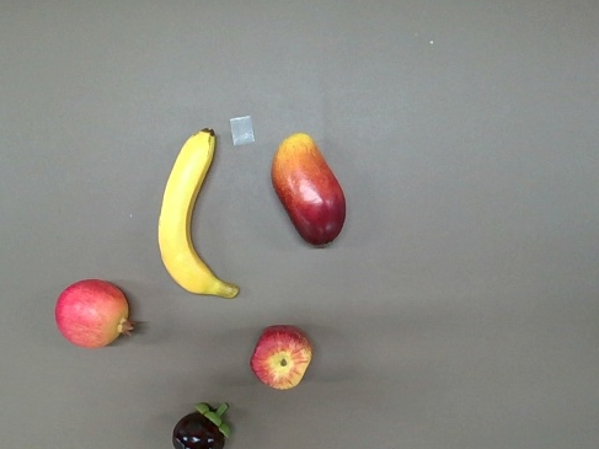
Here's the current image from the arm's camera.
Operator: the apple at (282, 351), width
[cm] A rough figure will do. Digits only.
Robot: 6
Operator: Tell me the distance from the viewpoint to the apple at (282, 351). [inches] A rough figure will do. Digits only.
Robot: 20
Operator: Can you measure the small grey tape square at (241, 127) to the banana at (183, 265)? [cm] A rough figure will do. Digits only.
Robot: 17
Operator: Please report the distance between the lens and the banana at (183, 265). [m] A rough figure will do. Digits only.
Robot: 0.53
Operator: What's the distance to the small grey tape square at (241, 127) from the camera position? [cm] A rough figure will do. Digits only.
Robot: 54
